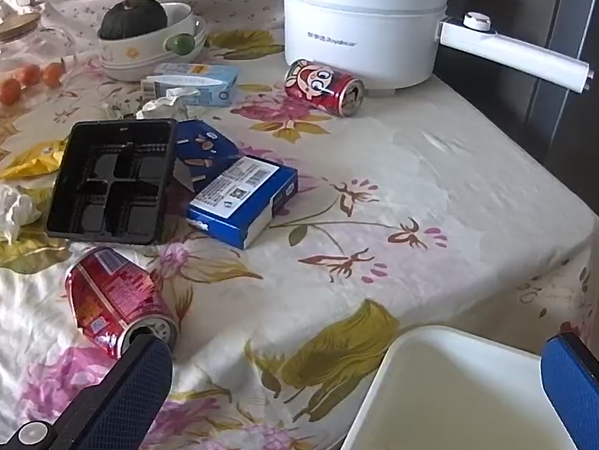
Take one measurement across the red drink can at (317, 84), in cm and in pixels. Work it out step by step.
Physical size ≈ 9.6 cm
Edges: (287, 72), (361, 102)
Apparent size = √((361 - 287)² + (102 - 72)²) = 80 px
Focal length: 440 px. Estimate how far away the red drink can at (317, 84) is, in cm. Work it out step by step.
Depth = focal length × physical size / apparent size = 440 × 9.6 / 80 = 52.8 cm
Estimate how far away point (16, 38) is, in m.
0.442
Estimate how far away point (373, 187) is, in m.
0.416
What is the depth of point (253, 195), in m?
0.356
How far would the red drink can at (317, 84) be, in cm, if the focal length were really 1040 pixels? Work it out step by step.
Depth = focal length × physical size / apparent size = 1040 × 9.6 / 80 = 124.8 cm
